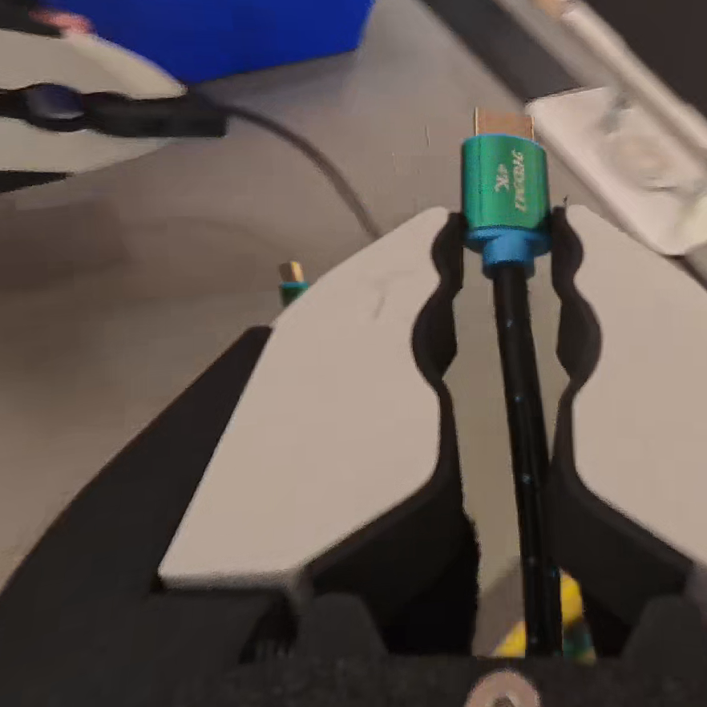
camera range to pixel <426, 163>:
0.557 metres.
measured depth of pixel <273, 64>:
0.584 metres.
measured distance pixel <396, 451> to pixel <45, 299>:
0.407 metres.
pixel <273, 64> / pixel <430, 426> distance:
0.578 metres.
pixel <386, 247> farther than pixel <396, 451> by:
0.034 metres.
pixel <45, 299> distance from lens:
0.440 metres.
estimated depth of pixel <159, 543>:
0.075 metres.
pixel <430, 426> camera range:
0.080 metres.
